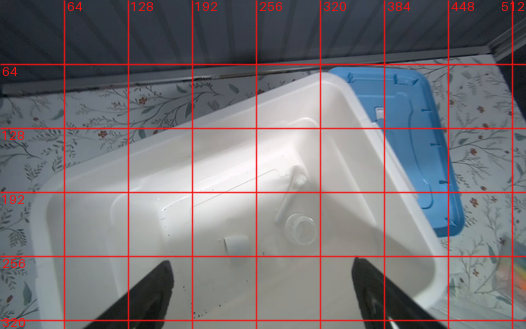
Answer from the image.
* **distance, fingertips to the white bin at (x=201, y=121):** 0.14 m.
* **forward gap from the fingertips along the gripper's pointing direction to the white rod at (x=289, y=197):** 0.22 m.
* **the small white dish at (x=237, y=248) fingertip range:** 0.24 m.
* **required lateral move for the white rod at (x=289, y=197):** Right.
